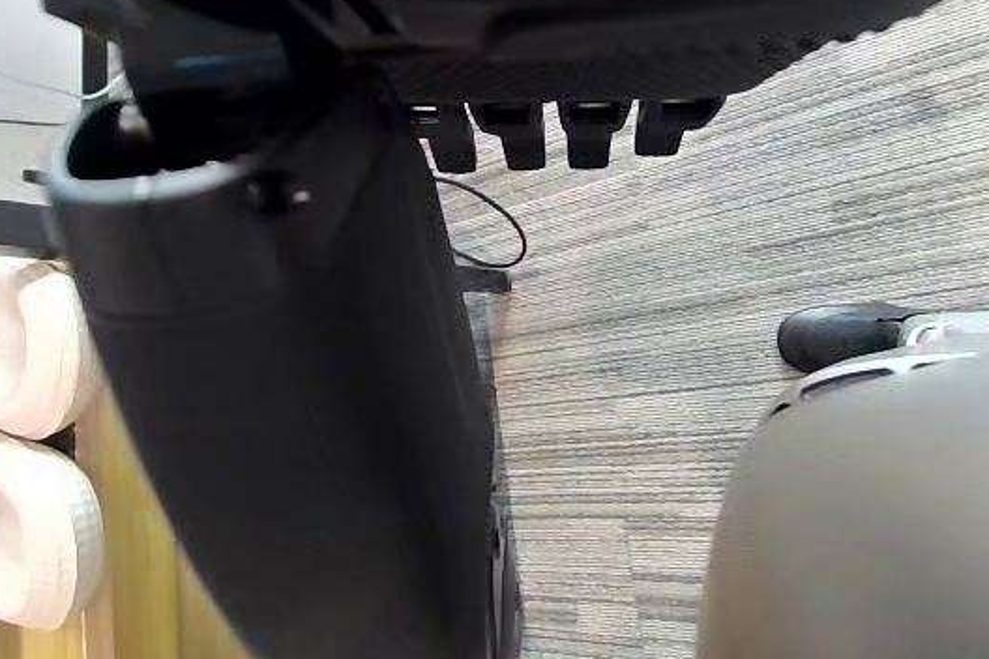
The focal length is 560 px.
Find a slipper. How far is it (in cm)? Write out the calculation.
Position in the image: (10, 521)
Edges: (9, 439), (9, 622)
Apparent span = 622 - 439 = 183 px
True span ≈ 8.5 cm
Depth = focal length × true span / apparent span = 560 × 8.5 / 183 = 26.0 cm
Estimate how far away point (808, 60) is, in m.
0.574
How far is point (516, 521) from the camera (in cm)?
67.7
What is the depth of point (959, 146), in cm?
50.7
